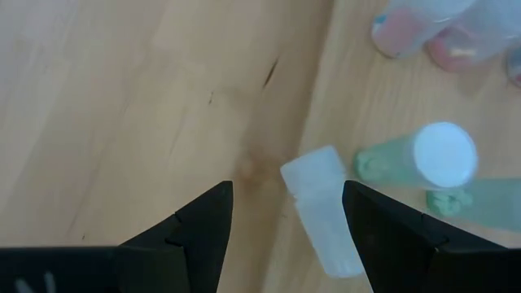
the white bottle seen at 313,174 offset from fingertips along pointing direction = 2 inches
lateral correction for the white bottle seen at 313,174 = right
